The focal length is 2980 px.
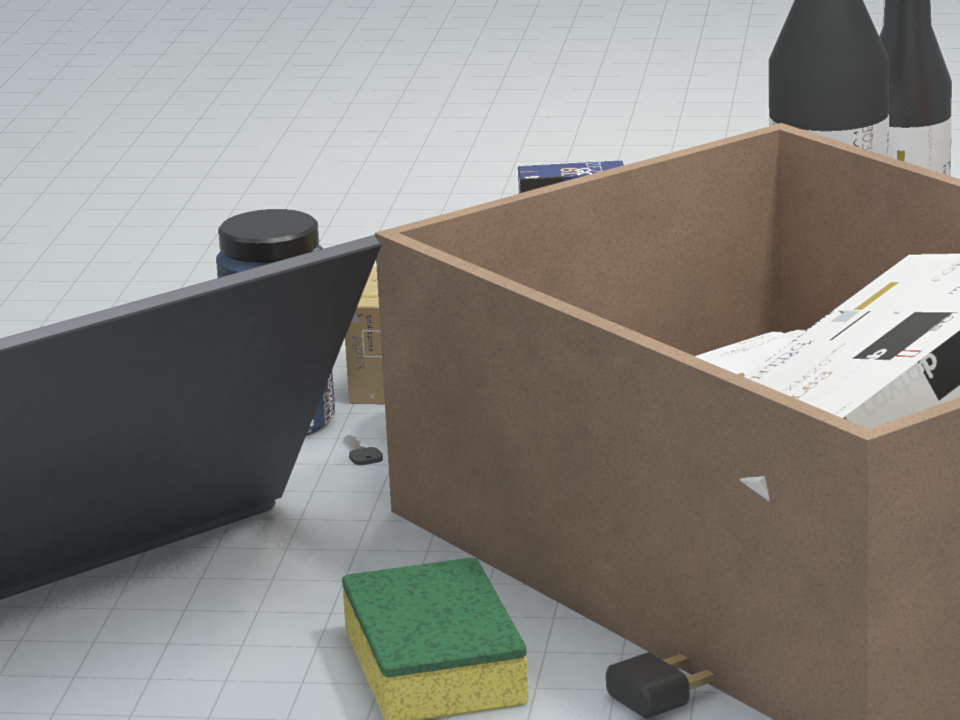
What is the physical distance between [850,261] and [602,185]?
16.3 cm

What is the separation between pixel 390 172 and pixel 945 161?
49.9 cm

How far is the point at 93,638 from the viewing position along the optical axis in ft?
5.19

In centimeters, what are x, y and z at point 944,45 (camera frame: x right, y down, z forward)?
(40.5, -27.4, 259.5)

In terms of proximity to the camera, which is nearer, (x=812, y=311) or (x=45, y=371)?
(x=45, y=371)

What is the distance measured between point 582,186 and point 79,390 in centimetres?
35.6

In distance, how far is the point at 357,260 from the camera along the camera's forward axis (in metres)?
1.57

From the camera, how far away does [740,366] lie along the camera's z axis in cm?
168.5

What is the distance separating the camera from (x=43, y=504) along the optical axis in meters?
1.58

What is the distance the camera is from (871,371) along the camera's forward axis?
1477 mm

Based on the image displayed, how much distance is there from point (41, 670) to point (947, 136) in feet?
2.53

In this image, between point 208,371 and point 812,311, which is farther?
point 812,311

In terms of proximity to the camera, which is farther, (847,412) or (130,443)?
(130,443)

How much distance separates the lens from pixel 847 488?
1.37 meters

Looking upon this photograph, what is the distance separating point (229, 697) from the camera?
59.53 inches

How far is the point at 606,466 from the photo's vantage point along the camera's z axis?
152.8 centimetres

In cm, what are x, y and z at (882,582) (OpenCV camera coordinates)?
(18.7, 10.3, 138.4)

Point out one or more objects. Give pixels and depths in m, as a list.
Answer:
- charger (653, 683): 1.466 m
- sponge (434, 640): 1.489 m
